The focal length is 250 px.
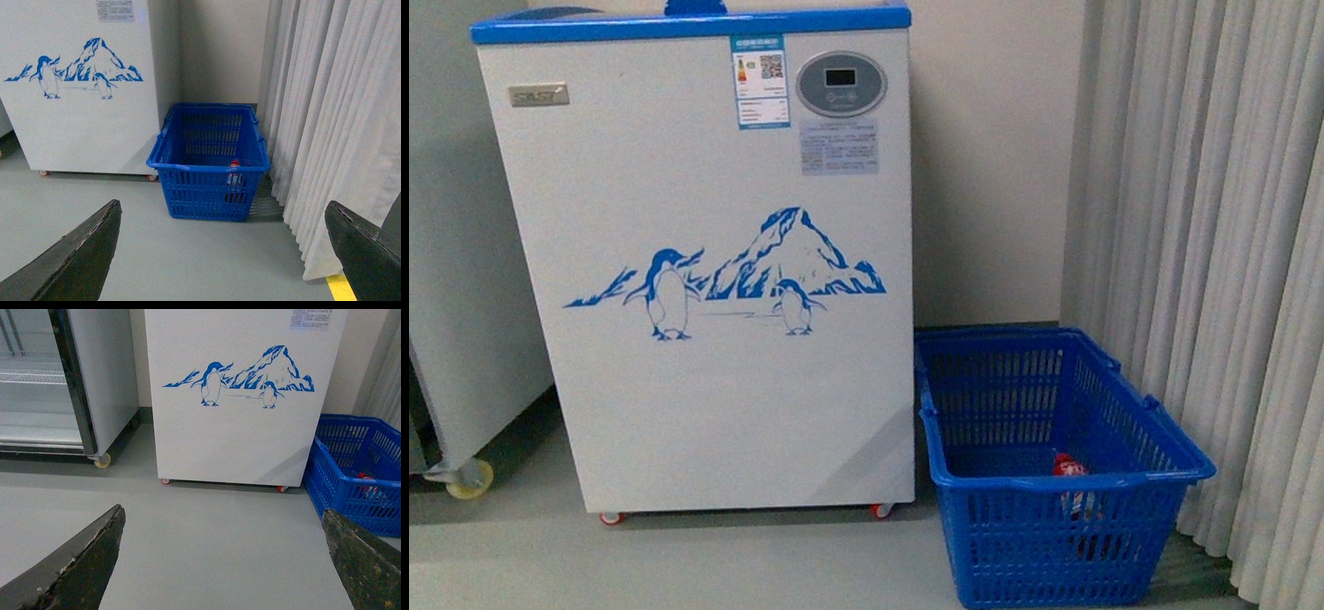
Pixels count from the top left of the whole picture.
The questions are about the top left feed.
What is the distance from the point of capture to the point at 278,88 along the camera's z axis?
30.48 inches

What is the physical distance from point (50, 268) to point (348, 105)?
0.49m

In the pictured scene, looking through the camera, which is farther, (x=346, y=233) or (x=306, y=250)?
(x=306, y=250)

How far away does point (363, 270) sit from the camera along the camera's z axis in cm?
8.1

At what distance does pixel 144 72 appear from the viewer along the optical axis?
706 millimetres

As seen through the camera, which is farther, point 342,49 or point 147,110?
point 147,110

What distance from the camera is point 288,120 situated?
2.361ft

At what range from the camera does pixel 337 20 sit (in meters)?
0.45

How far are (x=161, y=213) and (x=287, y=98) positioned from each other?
53.4 cm

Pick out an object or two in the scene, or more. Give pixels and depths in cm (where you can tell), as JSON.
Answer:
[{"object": "blue plastic lattice basket", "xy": [200, 195], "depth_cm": 74.9}, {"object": "red cap", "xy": [235, 161]}]

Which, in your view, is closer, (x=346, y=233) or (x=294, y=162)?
(x=346, y=233)

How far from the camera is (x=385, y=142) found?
386mm

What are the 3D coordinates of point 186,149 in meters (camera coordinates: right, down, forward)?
(-0.059, -0.020, 1.071)

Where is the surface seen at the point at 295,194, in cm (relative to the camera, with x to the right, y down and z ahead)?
(26.4, 11.3, 69.4)

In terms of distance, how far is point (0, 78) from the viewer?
0.73 m

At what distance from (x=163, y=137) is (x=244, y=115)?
35.8 cm

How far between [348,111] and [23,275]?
0.49m

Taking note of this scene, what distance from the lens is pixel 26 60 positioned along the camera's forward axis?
2.277 ft
